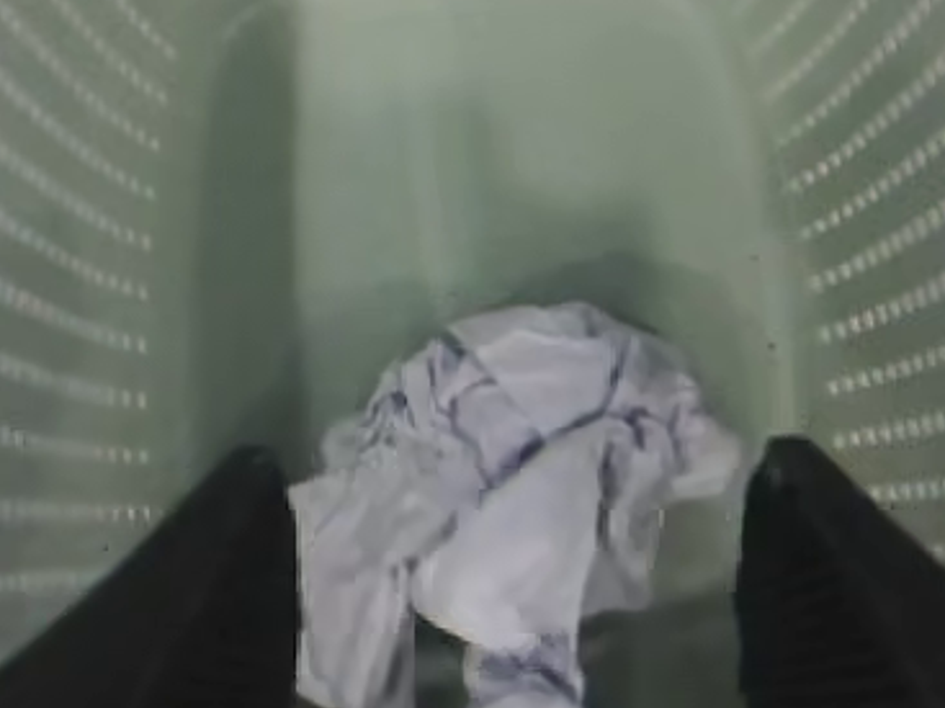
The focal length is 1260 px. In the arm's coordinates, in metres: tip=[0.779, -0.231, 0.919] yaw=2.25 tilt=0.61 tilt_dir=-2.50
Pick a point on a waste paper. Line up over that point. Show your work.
Waste paper: at (495, 534)
Going straight down, the gripper lands at: (489, 467)
Gap right in the image ≈ 0.000 m
Gap up in the image ≈ -0.009 m
Image right, in the arm's axes = (cos(yaw), sin(yaw)) = (cos(2.25), sin(2.25)) = (-0.628, 0.778)
Image up, in the arm's axes = (-sin(yaw), cos(yaw)) = (-0.778, -0.628)
Move = gap right × image right + gap up × image up = 0.000 × (-0.628, 0.778) + (-0.009) × (-0.778, -0.628) = (0.007, 0.006) m
Target = tip + move = (0.779, -0.231) + (0.007, 0.006) = (0.786, -0.225) m
Length of the move = √(0.007² + 0.006²) = 0.009 m
Lined up already (within 0.02 m)? 0.009 < 0.02, so yes
